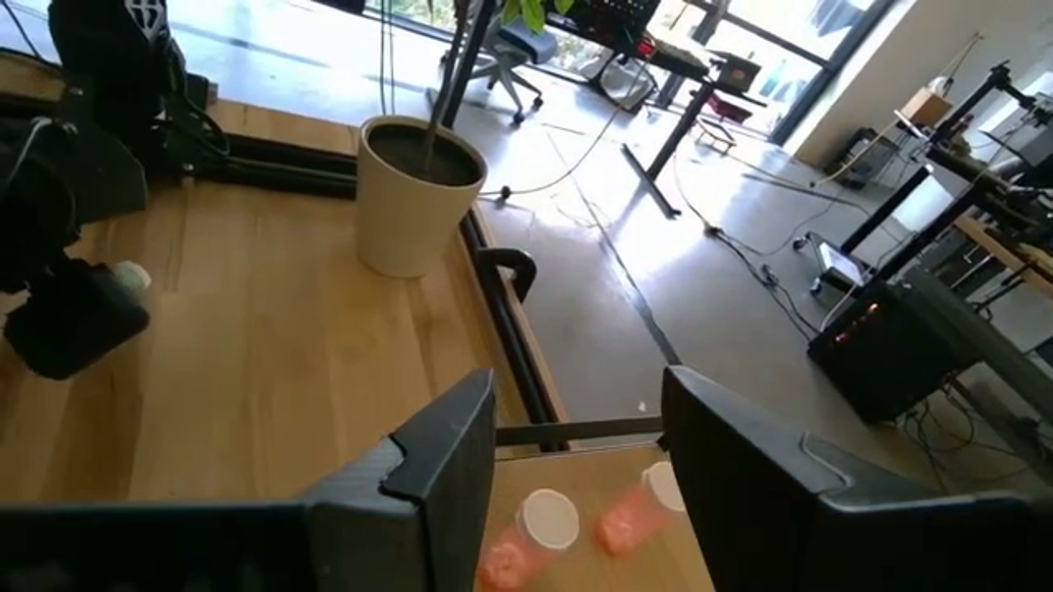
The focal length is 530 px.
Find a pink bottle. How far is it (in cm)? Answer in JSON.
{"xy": [649, 504], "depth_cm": 26.8}
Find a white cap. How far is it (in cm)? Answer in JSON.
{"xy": [547, 515], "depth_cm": 23.0}
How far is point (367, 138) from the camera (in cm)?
54.1
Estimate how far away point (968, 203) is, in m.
2.650
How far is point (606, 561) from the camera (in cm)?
29.8
